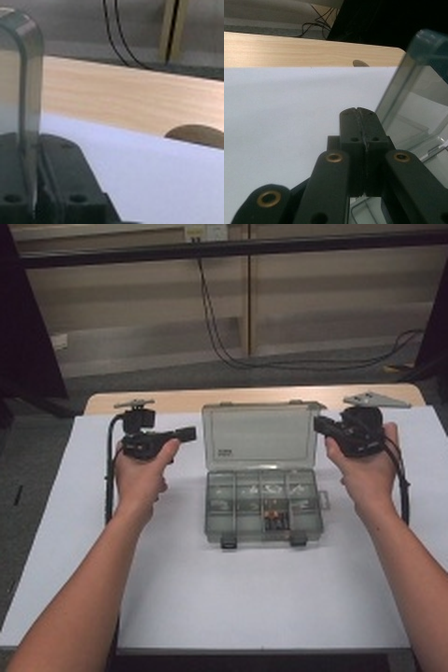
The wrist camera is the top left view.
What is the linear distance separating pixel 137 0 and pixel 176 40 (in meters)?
0.195

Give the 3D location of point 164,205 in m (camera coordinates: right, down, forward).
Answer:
(0.028, 0.053, 0.255)

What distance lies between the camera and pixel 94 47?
1.598 meters

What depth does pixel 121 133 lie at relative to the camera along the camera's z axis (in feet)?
0.982

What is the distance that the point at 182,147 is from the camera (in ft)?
0.962

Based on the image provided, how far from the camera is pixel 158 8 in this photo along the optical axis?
4.893ft

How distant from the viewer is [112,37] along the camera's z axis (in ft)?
5.166

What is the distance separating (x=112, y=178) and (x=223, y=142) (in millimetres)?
101

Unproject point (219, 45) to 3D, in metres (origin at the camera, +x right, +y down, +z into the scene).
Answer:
(0.359, -0.230, 1.681)

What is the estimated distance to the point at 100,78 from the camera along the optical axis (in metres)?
0.387

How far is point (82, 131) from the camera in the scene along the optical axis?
29.9 cm

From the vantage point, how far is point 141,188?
263mm

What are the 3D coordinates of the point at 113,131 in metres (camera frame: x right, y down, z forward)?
(0.000, 0.014, 0.301)

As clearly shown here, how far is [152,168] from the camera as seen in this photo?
0.277 m
